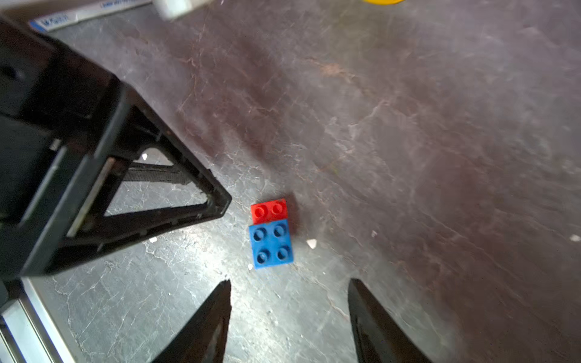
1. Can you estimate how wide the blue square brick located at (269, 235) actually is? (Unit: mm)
31 millimeters.
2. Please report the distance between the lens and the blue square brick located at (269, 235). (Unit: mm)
161 millimeters.
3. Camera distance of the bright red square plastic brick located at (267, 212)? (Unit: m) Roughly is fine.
0.18 meters.
